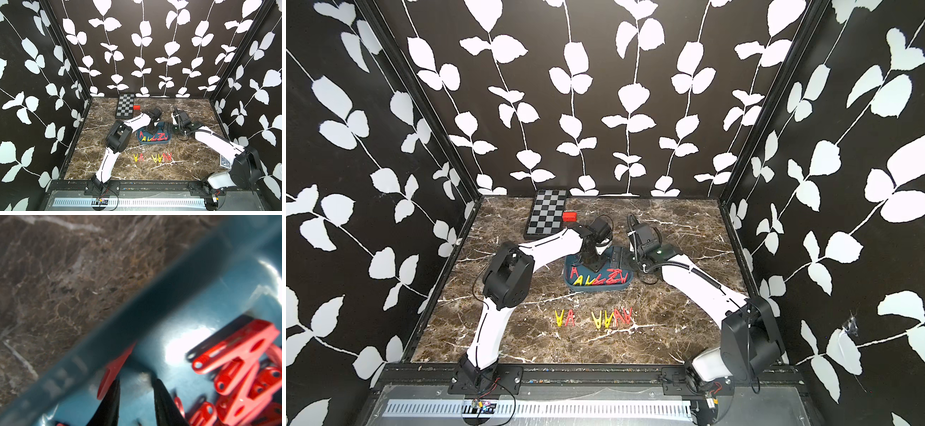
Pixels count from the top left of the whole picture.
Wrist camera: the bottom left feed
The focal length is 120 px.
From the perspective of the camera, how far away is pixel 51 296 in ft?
0.262

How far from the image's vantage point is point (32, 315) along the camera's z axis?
82 millimetres

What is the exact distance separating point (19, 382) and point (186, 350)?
0.460 ft

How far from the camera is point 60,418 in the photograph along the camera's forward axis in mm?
106

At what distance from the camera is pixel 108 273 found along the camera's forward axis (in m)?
0.078

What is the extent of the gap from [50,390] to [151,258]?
128mm

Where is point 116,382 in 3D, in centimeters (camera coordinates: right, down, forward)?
(-1.9, 4.3, 8.9)

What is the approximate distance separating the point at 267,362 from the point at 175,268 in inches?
3.99

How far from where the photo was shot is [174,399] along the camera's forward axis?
10.3 cm

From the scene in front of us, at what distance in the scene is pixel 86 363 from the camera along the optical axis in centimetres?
9.4

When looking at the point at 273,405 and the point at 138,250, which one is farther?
the point at 273,405

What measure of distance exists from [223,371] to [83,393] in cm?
11.5

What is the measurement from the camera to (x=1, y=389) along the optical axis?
0.319 ft

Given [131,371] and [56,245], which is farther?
[131,371]

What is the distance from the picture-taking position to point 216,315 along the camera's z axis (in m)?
0.086

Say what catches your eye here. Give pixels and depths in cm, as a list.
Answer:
- lone red pin (113,370): 9.3 cm

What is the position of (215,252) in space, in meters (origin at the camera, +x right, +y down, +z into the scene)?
(0.048, -0.041, 0.077)

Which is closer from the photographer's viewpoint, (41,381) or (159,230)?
(159,230)
